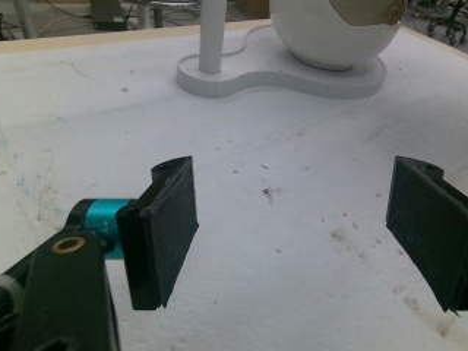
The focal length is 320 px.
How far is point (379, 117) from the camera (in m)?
0.312
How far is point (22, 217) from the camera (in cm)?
16.1
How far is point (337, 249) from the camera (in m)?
0.182
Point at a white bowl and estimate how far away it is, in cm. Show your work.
Pixel: (334, 32)
Edges: (278, 35), (394, 35)
Span in the image = 394 − 278 = 116 px
Actual span ≈ 11.3 cm
Distance from the camera = focal length × actual span / span in the image = 320 × 11.3 / 116 = 31.2 cm
